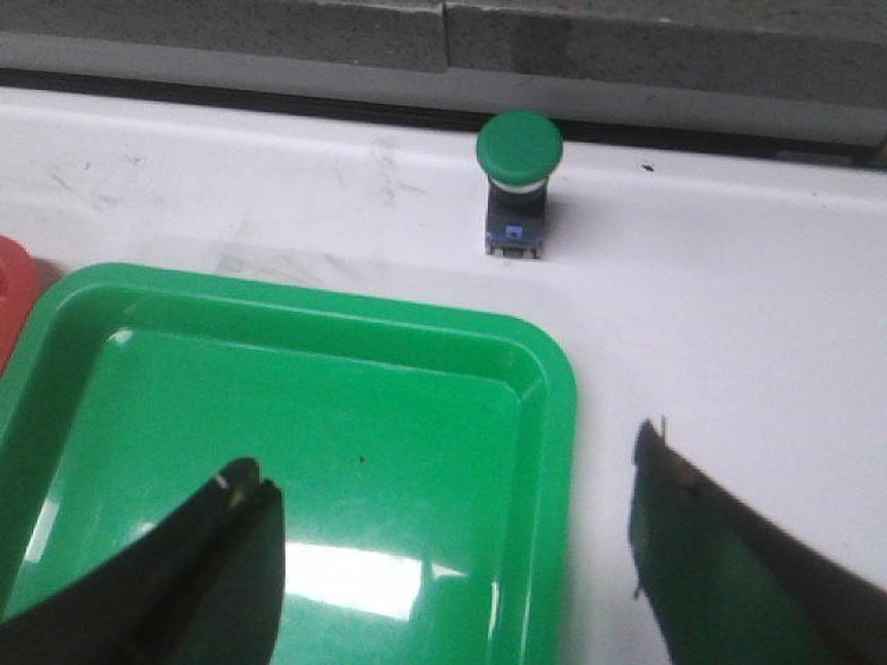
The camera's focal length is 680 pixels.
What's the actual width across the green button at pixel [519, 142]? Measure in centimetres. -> 3.7
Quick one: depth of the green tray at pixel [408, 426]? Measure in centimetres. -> 32.7
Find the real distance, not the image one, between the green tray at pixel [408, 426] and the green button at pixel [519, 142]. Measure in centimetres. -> 14.1
